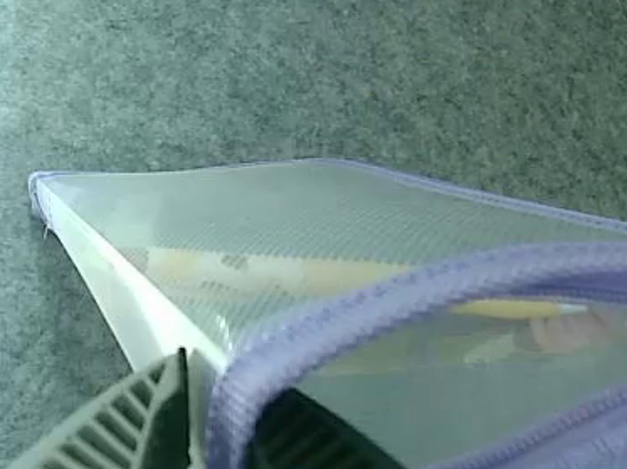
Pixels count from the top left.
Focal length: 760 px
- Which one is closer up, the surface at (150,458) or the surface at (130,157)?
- the surface at (150,458)
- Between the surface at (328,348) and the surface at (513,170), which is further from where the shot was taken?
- the surface at (513,170)
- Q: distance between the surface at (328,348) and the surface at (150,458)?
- 2.8 cm
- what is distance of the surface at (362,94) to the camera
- 35.5 cm
